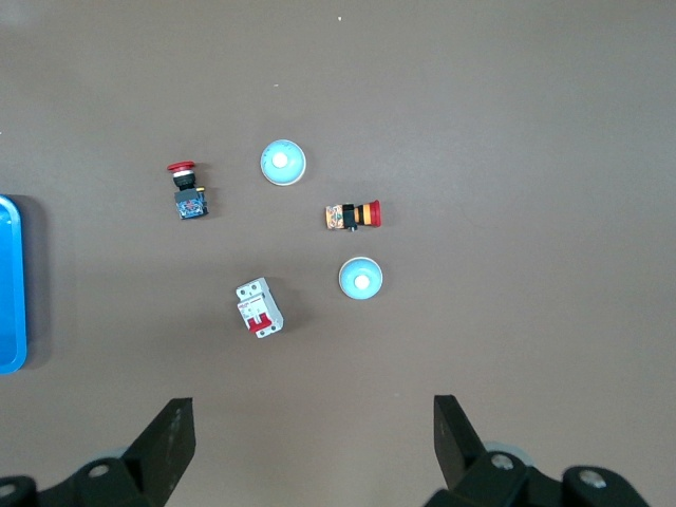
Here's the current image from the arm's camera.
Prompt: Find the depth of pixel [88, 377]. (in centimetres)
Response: About 62.8 centimetres.

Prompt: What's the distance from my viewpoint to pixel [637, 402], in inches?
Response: It's roughly 25.0 inches from the lens.

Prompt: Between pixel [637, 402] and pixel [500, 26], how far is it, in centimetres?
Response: 60.7 centimetres or so.

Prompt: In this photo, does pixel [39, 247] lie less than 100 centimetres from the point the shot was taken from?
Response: Yep.

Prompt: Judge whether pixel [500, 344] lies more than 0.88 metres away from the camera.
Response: Nope.

